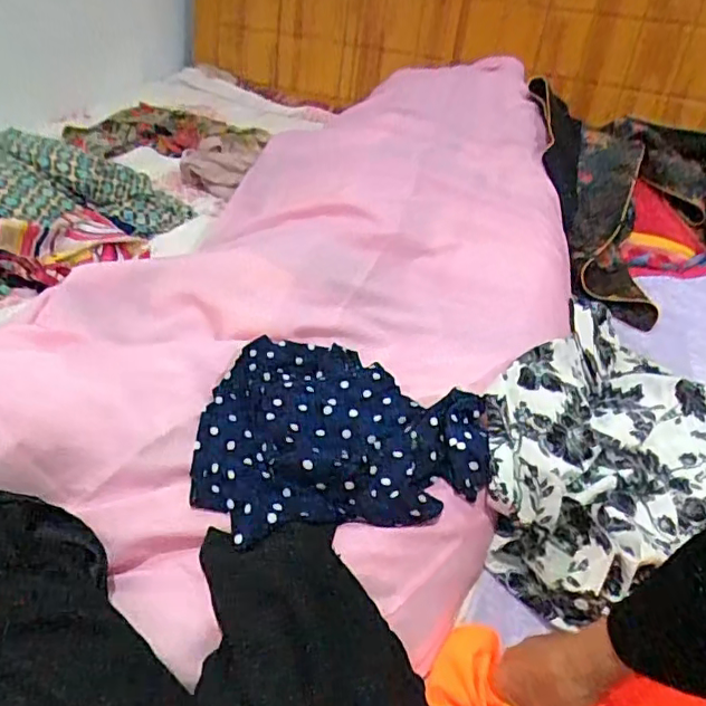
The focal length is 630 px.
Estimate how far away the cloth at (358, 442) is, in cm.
64.1
